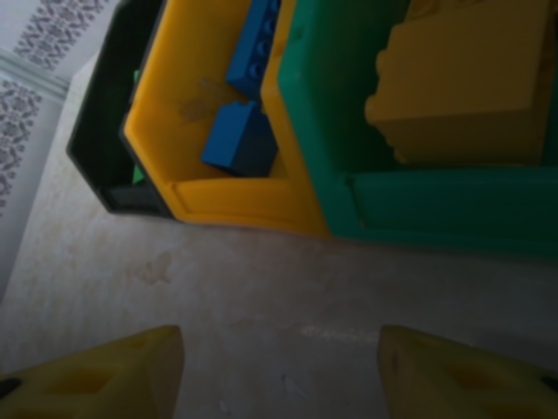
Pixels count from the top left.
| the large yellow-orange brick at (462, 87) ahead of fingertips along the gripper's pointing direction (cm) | 1.9 |
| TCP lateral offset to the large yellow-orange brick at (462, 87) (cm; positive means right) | 4.4 |
